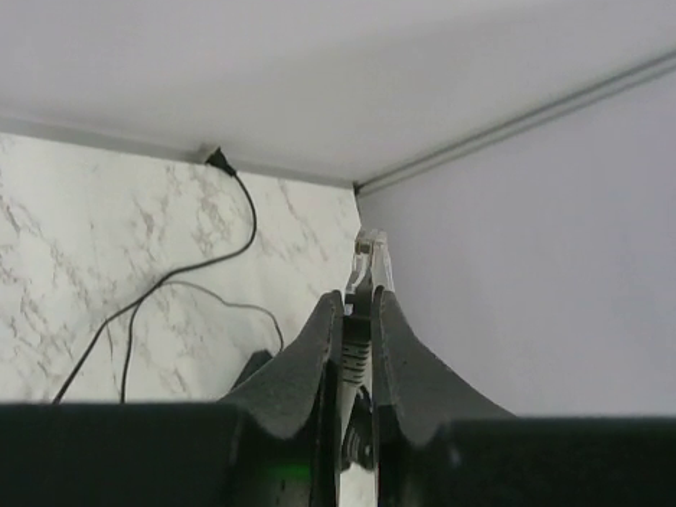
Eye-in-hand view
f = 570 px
the spot at pixel <623, 408> distance to camera: 0.83 meters.
the spot at pixel <571, 68> depth estimate: 0.75 meters.
depth order the spot at pixel <196, 291> vs the spot at pixel <430, 10> - farther: The spot at pixel <196, 291>.
the spot at pixel <623, 408> ↔ the spot at pixel <430, 10> distance: 0.65 meters.
depth of the spot at pixel <437, 95>: 0.75 meters.
